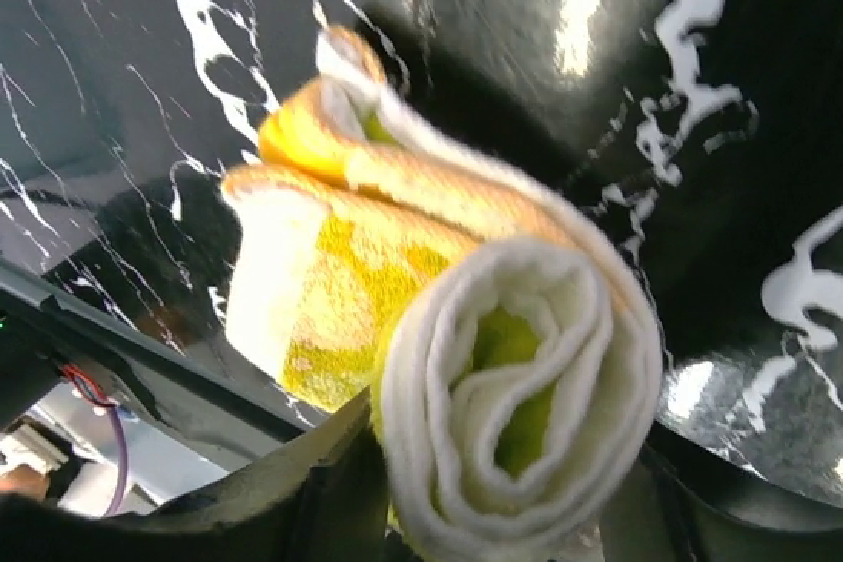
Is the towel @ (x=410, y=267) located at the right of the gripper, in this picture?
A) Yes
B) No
B) No
